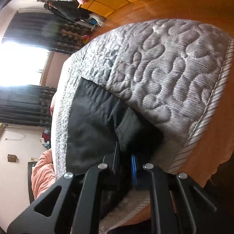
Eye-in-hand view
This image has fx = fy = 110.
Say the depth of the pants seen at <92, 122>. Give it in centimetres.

18.6 centimetres

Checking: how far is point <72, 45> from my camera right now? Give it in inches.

104.9 inches

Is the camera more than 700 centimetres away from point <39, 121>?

No

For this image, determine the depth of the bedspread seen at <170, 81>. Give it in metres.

0.106 metres

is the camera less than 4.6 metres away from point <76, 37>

Yes

